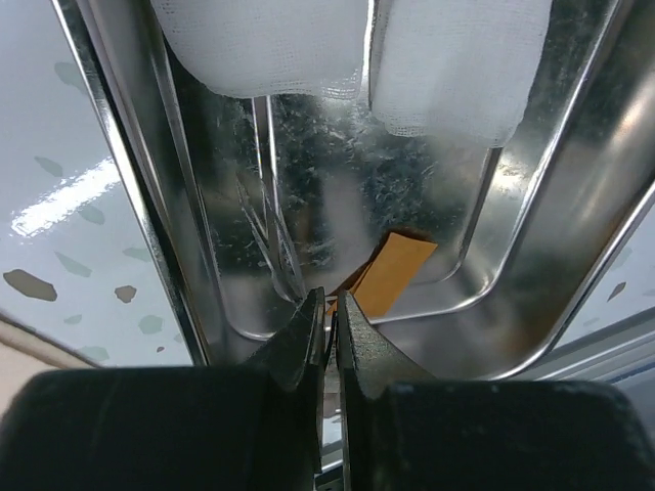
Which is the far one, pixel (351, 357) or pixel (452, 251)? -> Pixel (452, 251)
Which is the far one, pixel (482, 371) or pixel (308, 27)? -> Pixel (482, 371)
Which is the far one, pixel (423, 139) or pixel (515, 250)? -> Pixel (515, 250)
